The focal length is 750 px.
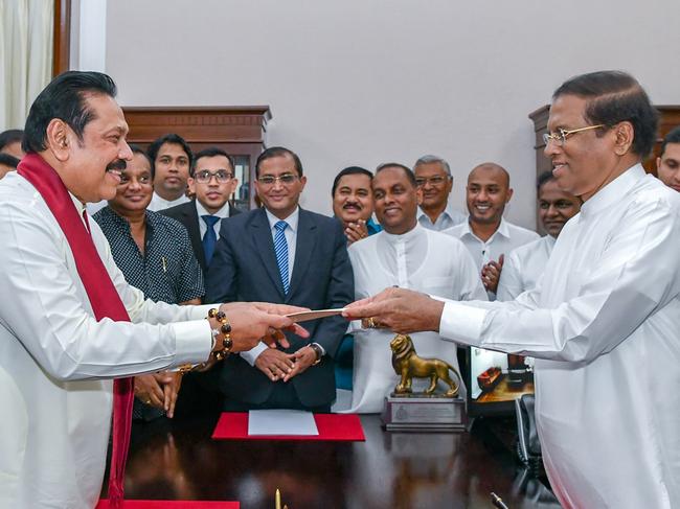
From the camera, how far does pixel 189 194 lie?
4594 mm

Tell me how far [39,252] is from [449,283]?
7.74ft

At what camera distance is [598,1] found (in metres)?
6.73

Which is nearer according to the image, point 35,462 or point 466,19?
point 35,462

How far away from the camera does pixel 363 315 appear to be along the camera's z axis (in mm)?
2291

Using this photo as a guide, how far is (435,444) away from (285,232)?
139cm

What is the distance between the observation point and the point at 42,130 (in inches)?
70.6

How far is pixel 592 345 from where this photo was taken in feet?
5.78

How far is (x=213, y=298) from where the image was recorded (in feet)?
11.0

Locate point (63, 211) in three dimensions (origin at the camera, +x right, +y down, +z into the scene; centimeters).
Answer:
(-66, -10, 177)

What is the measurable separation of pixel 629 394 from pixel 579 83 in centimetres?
84

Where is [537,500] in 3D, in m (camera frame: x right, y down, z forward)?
(0.52, 0.65, 1.98)

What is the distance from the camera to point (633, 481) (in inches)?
67.9

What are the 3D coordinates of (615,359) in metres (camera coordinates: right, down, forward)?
(0.66, 0.25, 1.80)

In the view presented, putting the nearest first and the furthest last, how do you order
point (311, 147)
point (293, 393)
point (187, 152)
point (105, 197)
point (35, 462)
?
point (35, 462) → point (105, 197) → point (293, 393) → point (187, 152) → point (311, 147)

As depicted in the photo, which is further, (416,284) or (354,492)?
(416,284)

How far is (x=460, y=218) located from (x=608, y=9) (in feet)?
8.74

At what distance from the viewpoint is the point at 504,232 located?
467cm

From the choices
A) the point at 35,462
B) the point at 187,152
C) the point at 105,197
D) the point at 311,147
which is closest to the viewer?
the point at 35,462

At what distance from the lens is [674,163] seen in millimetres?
3559

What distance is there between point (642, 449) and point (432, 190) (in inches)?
139

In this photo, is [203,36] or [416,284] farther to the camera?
[203,36]

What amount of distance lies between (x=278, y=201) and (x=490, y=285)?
133cm
